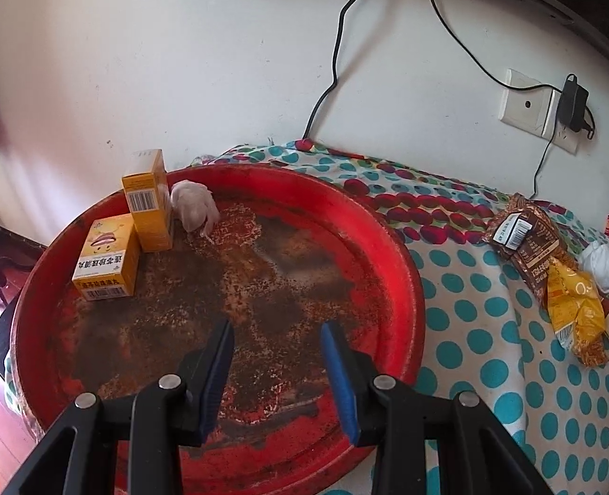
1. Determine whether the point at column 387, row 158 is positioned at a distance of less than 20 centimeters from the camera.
no
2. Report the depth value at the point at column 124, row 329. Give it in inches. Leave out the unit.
7.5
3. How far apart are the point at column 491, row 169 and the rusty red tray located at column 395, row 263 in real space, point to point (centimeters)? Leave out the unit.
32.4
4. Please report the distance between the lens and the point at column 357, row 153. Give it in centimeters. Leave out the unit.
44.2
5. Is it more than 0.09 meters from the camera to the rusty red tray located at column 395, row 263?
yes
